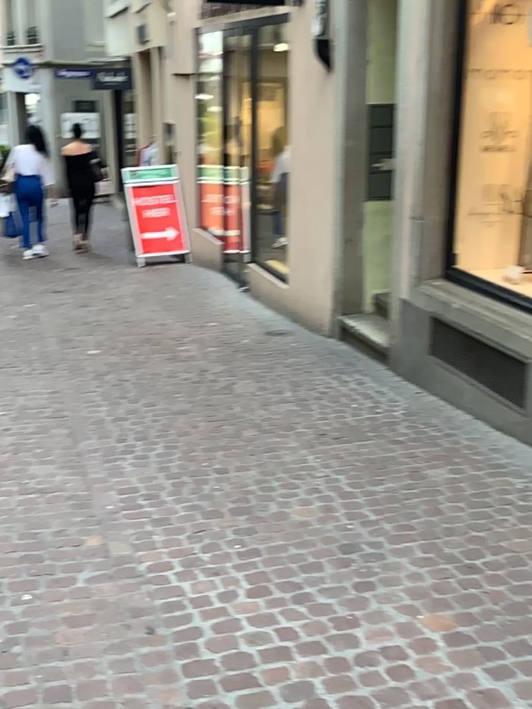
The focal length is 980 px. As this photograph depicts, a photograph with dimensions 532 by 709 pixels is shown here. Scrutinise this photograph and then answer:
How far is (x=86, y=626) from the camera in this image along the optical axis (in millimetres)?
3153

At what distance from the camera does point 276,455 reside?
4774 mm

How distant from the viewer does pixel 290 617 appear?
3.18 metres

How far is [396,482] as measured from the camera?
4.36 m

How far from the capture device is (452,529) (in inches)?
150

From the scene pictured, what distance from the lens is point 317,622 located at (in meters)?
3.14

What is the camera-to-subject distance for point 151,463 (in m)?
4.68

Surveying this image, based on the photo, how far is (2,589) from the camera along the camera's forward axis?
3422 millimetres
